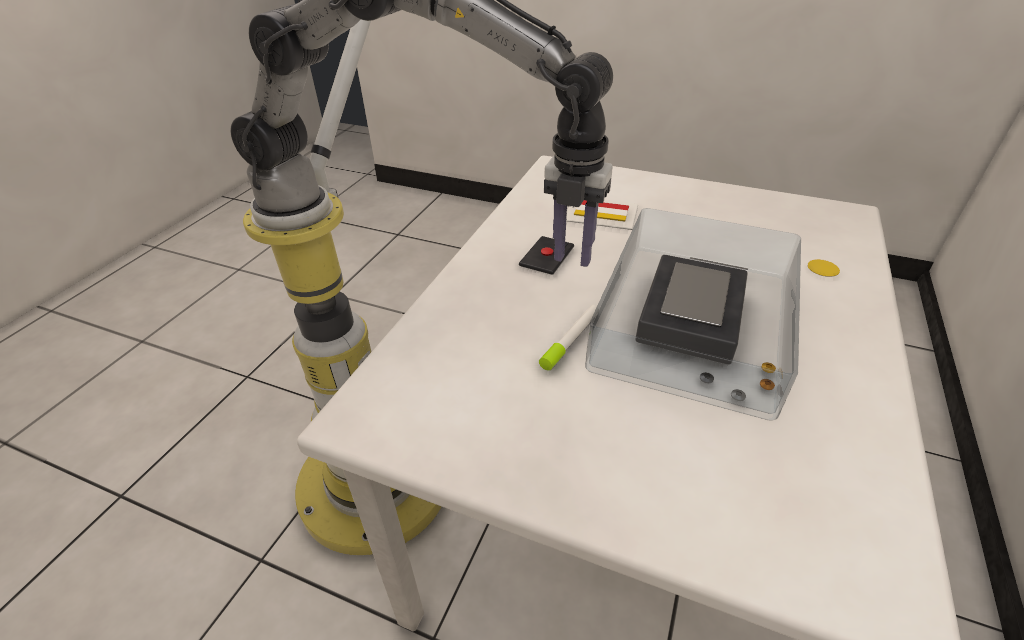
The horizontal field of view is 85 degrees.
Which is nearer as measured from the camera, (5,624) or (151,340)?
(5,624)

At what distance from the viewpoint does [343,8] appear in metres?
0.702

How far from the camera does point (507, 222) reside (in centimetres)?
128.9

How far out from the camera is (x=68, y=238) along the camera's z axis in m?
2.292

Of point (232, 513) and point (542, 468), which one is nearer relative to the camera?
point (542, 468)

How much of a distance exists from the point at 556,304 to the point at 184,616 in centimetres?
116.4

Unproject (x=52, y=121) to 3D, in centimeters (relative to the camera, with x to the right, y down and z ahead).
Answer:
(-177.1, -76.5, 214.0)

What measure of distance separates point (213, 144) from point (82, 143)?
0.637 metres

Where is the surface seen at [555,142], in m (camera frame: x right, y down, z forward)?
(0.054, -0.219, 0.686)

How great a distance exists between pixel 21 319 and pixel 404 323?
6.842 feet

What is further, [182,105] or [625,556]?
[182,105]

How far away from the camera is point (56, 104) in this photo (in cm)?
213.9

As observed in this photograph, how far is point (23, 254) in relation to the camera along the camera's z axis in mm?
2154

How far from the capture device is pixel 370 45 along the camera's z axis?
2.583 m

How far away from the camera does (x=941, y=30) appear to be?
178.5 centimetres

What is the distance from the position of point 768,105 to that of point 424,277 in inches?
59.32

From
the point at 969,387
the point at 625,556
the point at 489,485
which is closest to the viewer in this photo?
the point at 625,556

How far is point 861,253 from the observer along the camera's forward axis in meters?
1.170

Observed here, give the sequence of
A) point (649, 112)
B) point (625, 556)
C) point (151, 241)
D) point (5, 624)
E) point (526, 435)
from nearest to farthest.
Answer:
point (625, 556)
point (526, 435)
point (5, 624)
point (649, 112)
point (151, 241)

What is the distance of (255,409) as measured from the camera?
1810 millimetres

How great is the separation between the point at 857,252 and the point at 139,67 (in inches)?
110.31

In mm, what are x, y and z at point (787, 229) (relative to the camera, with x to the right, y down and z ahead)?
(619, -203, 1248)

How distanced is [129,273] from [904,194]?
10.436 feet
